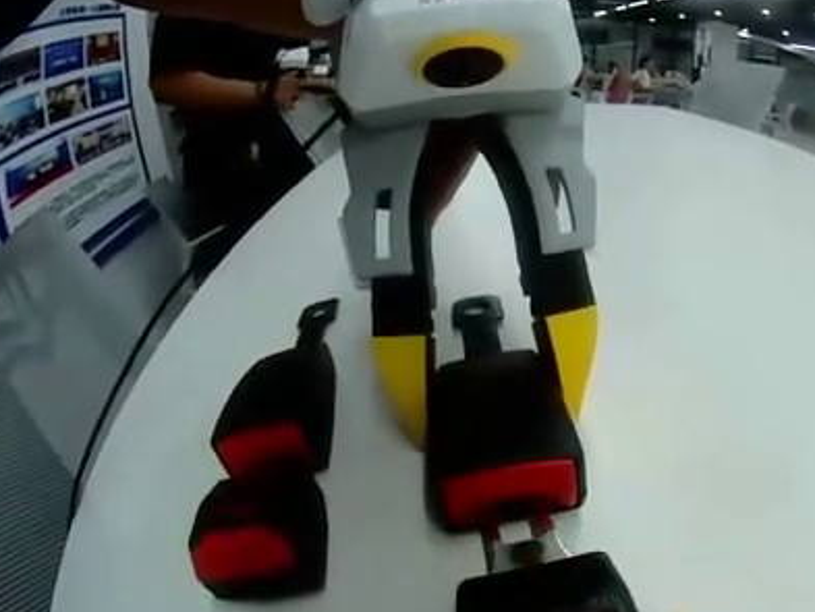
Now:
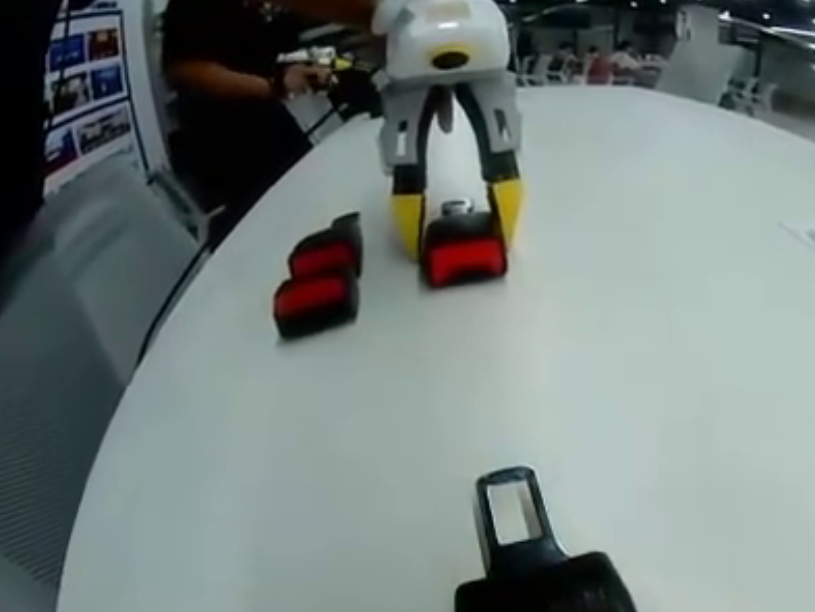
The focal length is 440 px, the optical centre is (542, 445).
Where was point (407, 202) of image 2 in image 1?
[400, 345]
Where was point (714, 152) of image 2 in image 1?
[796, 204]
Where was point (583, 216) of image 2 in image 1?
[678, 331]
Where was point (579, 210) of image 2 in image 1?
[668, 316]
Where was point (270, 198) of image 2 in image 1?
[247, 243]
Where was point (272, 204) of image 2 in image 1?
[246, 254]
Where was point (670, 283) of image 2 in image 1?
out of view
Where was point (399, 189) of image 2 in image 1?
[383, 325]
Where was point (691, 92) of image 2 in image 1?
[731, 115]
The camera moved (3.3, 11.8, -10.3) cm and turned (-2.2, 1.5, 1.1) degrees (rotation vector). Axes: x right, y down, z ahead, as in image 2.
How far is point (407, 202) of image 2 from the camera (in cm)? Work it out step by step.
Match in image 1: (400, 345)
Lens distortion: too large to triangulate
Estimated depth ≈ 24.6 cm
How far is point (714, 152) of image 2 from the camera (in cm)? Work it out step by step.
Match in image 1: (796, 204)
Lens distortion: too large to triangulate
Estimated depth ≈ 48.9 cm
